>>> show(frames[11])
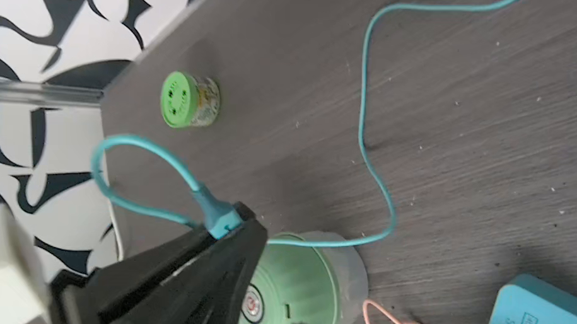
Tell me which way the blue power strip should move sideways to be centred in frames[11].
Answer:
Left
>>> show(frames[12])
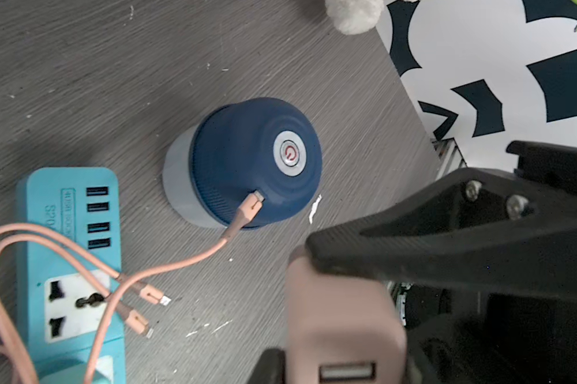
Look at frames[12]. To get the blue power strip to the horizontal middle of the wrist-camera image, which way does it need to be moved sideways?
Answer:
Right
